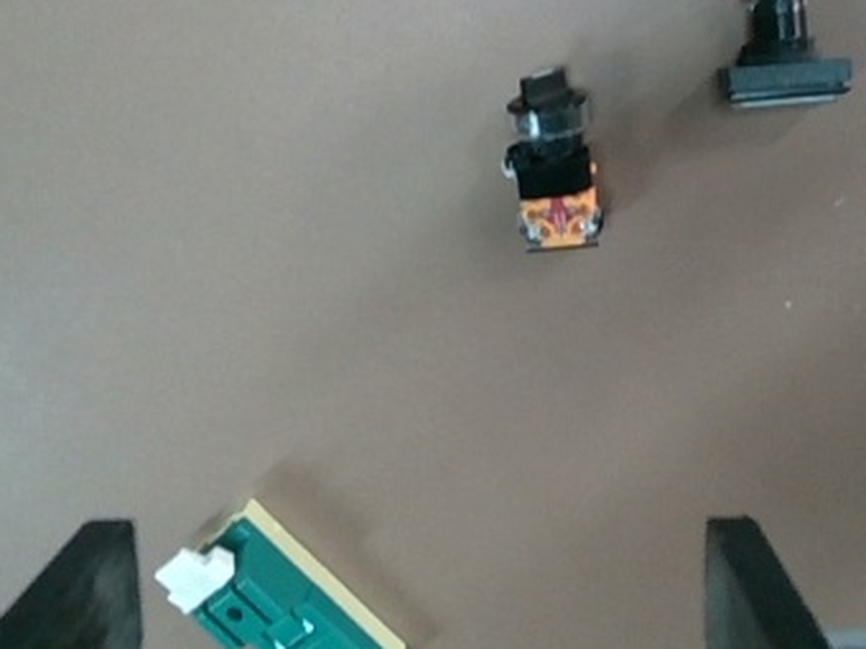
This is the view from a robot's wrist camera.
Input: Tell me whether the jaws would still fall short of the load switch at [286, 609] once pushed 19 inches along their axis. (yes/no)
Output: no
Input: Relative to where the hand is now, is the load switch at [286, 609] left or right?
Output: left
